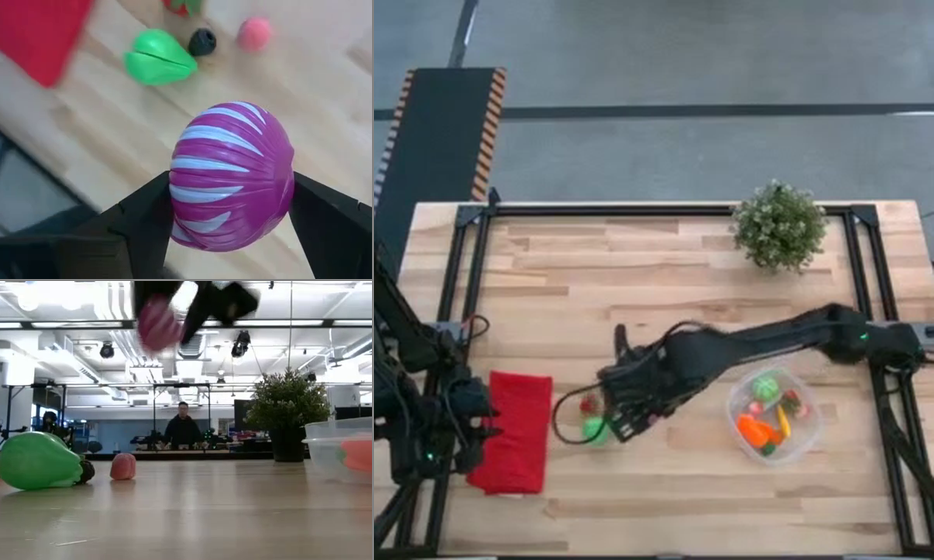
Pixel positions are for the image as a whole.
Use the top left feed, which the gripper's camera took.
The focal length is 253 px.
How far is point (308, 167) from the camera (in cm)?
24.5
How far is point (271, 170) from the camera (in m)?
0.088
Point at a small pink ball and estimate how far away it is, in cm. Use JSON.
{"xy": [252, 34], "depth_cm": 20.0}
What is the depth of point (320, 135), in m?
0.233
